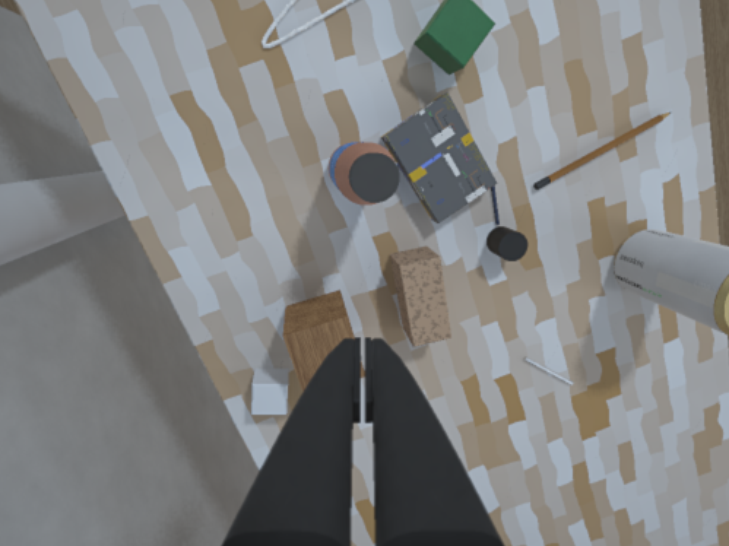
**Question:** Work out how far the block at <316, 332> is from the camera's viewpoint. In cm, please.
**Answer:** That's 35.1 cm.

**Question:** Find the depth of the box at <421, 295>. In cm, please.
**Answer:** Roughly 38.1 cm.

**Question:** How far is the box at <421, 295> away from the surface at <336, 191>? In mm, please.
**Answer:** The distance is about 117 mm.

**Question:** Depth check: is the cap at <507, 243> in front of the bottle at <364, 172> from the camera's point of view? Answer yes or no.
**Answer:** no

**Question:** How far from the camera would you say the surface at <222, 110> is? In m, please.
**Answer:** Close to 0.361 m.

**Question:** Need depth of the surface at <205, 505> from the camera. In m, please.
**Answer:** It's roughly 0.832 m from the lens.

